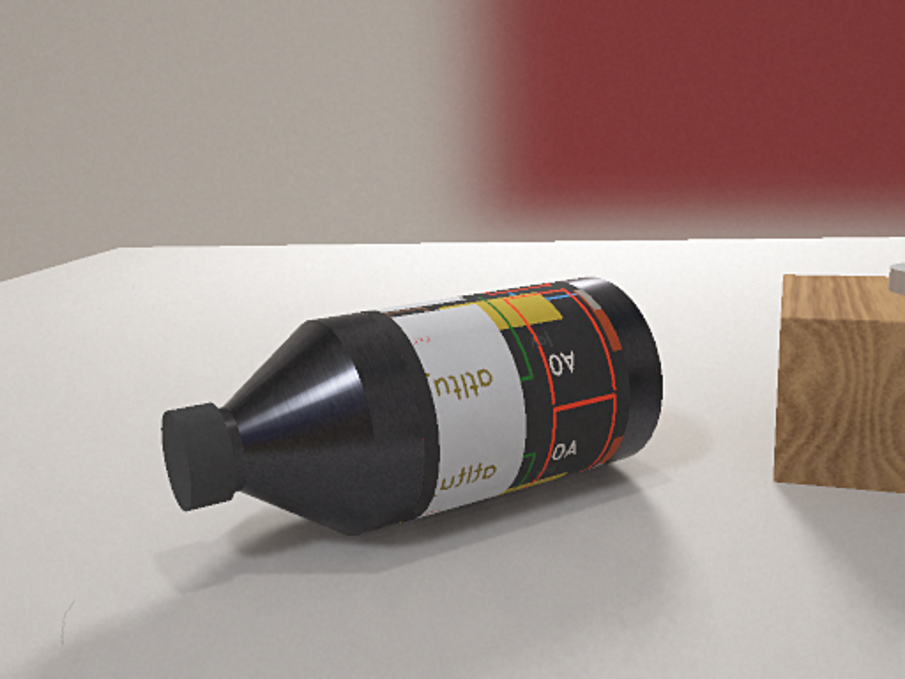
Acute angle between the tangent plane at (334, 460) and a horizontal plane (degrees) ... 90°
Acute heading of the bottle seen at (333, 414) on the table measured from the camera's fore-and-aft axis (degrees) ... 59°
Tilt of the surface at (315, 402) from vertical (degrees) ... 30°
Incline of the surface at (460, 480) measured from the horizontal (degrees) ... 65°
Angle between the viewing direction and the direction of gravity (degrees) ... 76°
